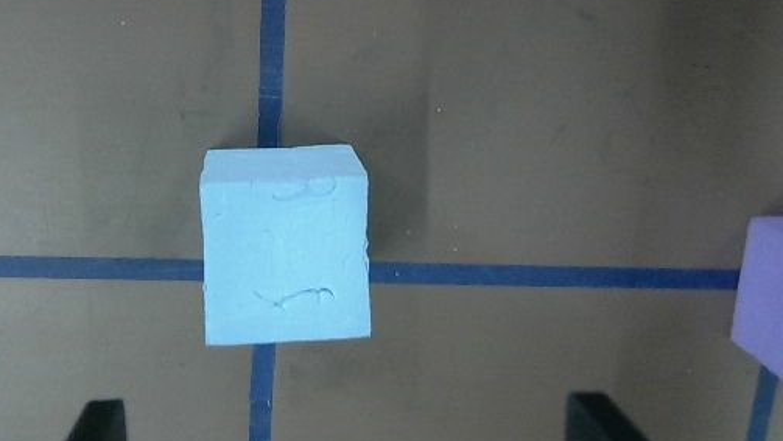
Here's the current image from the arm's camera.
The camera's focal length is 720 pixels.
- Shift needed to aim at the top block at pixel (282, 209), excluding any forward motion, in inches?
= left: 0.6 and up: 1.1
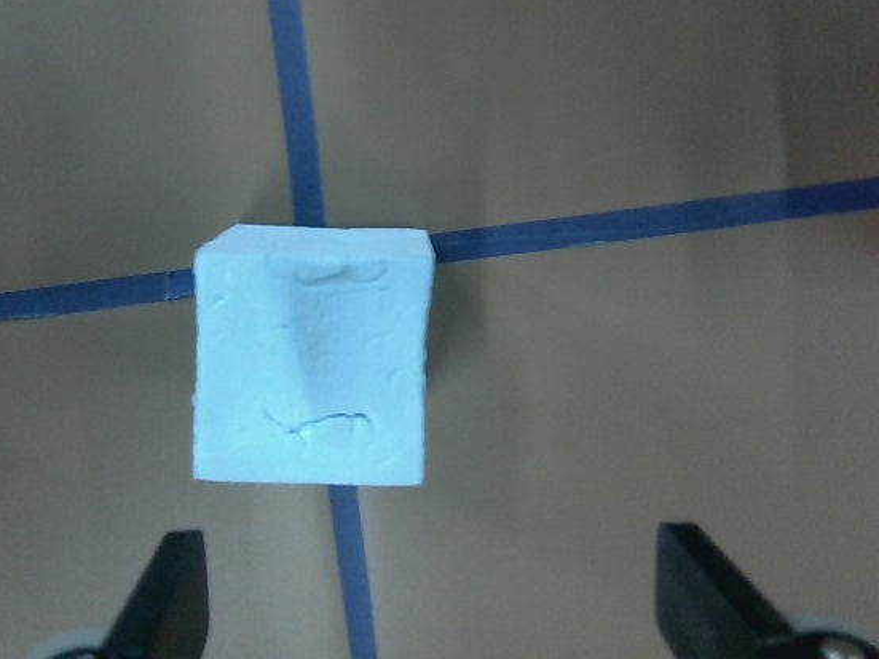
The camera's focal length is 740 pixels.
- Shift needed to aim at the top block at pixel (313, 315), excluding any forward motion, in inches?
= left: 1.0 and up: 1.8
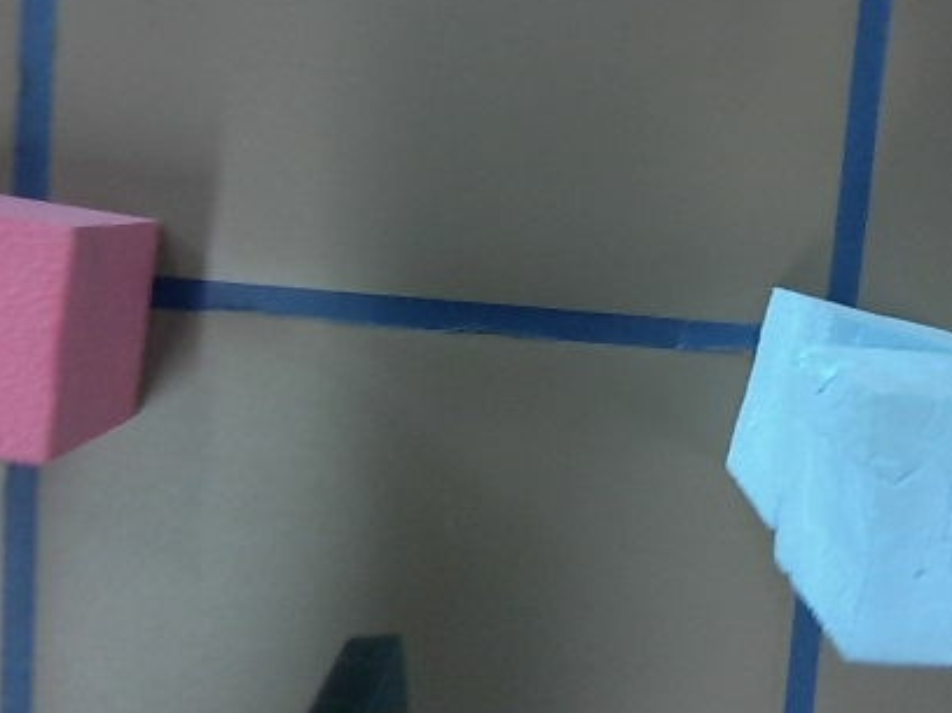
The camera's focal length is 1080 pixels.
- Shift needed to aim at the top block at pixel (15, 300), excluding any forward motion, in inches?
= left: 6.4 and up: 1.5
